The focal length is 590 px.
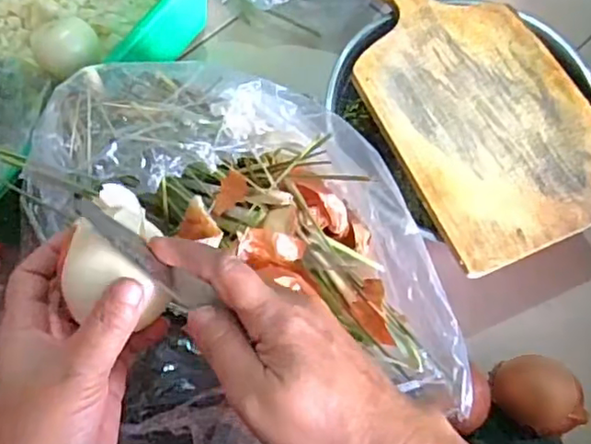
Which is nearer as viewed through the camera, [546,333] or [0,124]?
[0,124]

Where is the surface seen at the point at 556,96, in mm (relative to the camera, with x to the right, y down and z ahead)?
(237, -116, 541)

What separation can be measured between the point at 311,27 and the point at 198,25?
126mm

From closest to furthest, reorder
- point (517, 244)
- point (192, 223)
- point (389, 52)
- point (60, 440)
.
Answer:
point (60, 440) → point (192, 223) → point (517, 244) → point (389, 52)

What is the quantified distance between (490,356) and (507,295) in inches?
2.44

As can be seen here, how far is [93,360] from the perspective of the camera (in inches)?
10.93

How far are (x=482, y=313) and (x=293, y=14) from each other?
37.7 cm

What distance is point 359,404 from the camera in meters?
0.273

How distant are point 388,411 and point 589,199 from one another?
0.324 meters

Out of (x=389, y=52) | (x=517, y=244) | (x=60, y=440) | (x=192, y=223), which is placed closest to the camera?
(x=60, y=440)

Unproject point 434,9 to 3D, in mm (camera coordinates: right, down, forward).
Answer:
(136, -209, 571)

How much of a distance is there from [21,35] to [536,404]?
0.595 meters

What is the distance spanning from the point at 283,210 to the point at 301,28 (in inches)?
12.32

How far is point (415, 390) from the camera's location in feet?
1.292

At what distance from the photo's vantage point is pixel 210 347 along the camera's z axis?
0.282 meters

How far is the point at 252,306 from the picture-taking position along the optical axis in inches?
11.08

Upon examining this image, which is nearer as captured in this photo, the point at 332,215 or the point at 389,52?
the point at 332,215

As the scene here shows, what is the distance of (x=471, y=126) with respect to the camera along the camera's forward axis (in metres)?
0.532

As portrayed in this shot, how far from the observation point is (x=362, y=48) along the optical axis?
1.858 ft

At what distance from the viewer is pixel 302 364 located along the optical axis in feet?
0.889

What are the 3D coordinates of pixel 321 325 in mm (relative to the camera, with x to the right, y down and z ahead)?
(12, 49, 287)

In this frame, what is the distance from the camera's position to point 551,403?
489 millimetres

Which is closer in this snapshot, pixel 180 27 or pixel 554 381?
pixel 554 381
